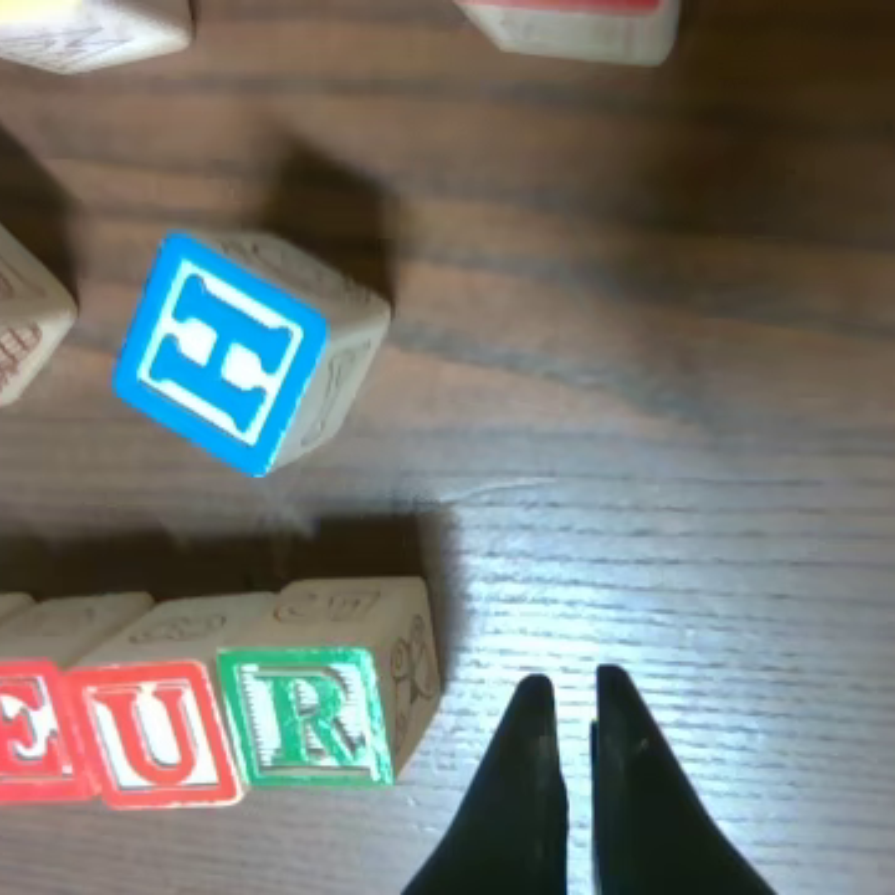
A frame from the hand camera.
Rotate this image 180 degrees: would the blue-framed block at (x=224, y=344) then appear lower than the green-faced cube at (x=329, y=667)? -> Yes.
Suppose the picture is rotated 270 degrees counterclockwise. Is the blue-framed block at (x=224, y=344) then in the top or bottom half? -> Top.
